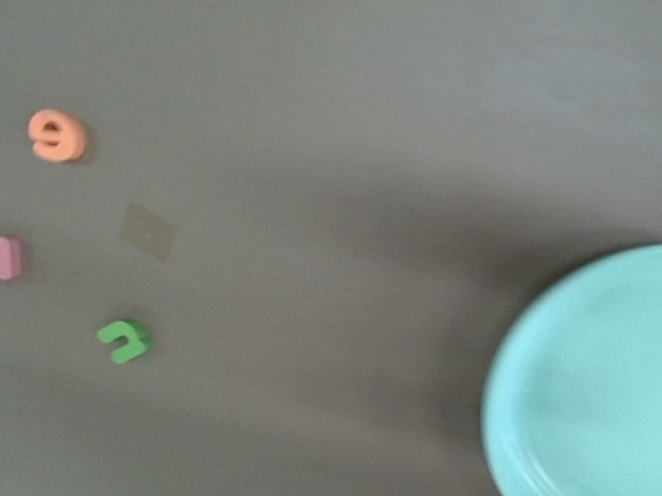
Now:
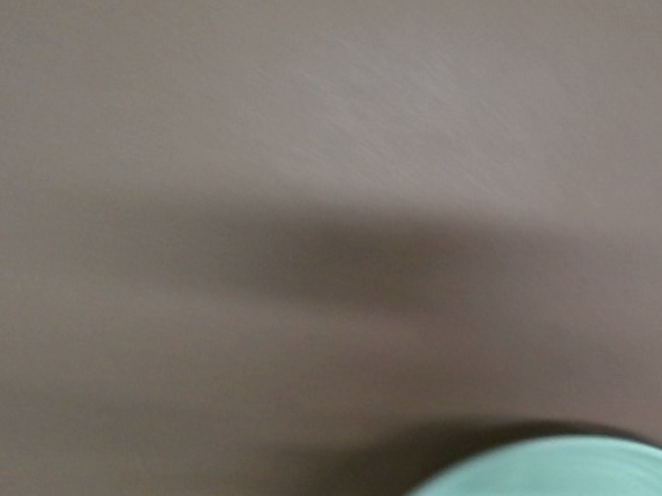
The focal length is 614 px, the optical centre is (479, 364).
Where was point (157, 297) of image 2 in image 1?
[410, 99]
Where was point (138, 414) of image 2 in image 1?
[380, 189]
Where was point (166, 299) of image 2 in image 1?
[417, 101]
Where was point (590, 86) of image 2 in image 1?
out of view
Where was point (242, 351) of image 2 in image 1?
[463, 150]
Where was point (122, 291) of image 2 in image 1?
[387, 91]
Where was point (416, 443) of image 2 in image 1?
[579, 243]
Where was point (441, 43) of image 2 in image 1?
out of view
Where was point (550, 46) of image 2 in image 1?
out of view
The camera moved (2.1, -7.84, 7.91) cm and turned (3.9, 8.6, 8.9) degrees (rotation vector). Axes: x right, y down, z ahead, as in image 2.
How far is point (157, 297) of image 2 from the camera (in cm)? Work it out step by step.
Match in image 1: (410, 99)
Lens distortion: small
Corrected for the turn = (410, 99) rotated by (-3.9, -8.6, -8.9) degrees = (280, 160)
Parallax in y = 160 - 297 = -137 px
Pixels from centre = 160 - 364 = -204 px
Depth = (focal length * move down - pixels from centre * move ahead) / parallax = (614 * (-7.84) - (-204) * 7.91) / (-137) = (-4813.76 - (-1613.64)) / (-137) = -3200.12 / (-137) = 23.4 cm
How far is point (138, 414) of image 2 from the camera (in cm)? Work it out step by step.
Match in image 1: (380, 189)
Lens distortion: small
Corrected for the turn = (380, 189) rotated by (-3.9, -8.6, -8.9) degrees = (261, 252)
Parallax in y = 252 - 414 = -162 px
Pixels from centre = 252 - 364 = -112 px
Depth = (focal length * move down - pixels from centre * move ahead) / parallax = (614 * (-7.84) - (-112) * 7.91) / (-162) = (-4813.76 - (-885.92)) / (-162) = -3927.84 / (-162) = 24.2 cm
